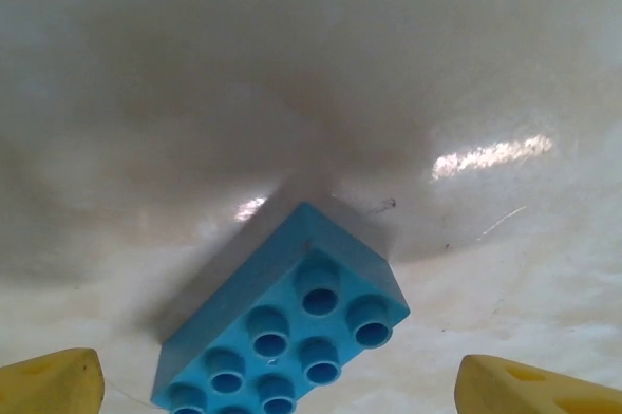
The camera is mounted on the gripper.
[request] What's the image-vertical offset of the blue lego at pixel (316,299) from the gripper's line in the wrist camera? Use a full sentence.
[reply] According to the wrist camera, the blue lego at pixel (316,299) sits relative to the claw's center line at 17 millimeters up.
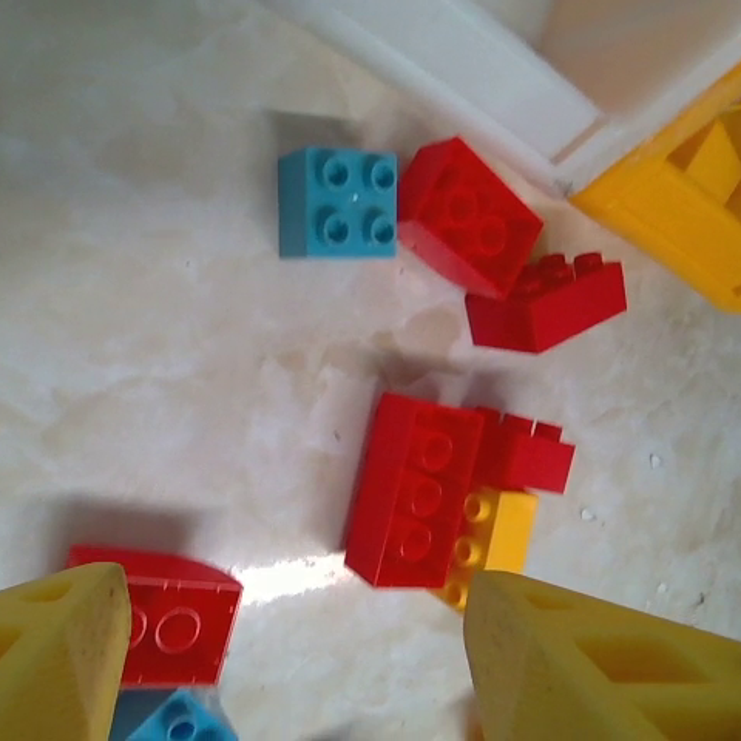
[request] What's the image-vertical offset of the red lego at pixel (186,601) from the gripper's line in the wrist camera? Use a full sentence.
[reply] According to the wrist camera, the red lego at pixel (186,601) sits relative to the claw's center line at 62 millimeters down.
